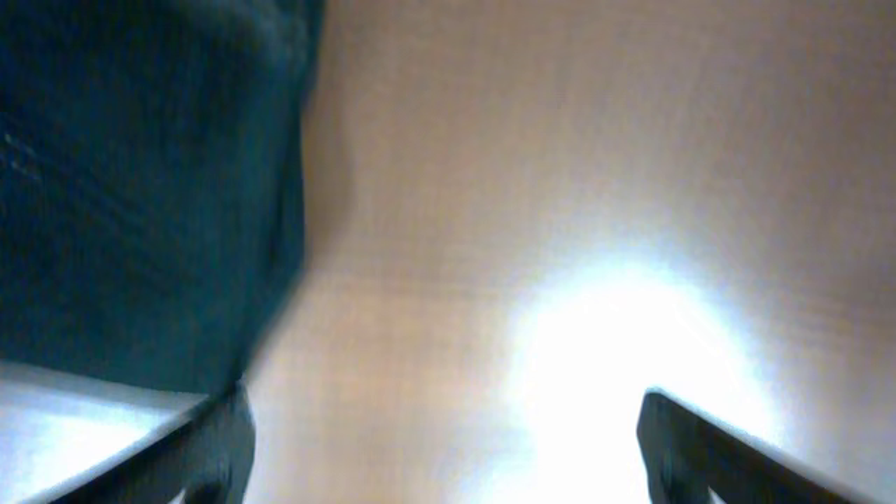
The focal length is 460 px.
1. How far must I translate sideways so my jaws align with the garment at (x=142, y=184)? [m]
left: 0.163
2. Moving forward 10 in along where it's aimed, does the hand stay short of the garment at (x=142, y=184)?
Nope
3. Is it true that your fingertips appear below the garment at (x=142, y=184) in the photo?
Yep
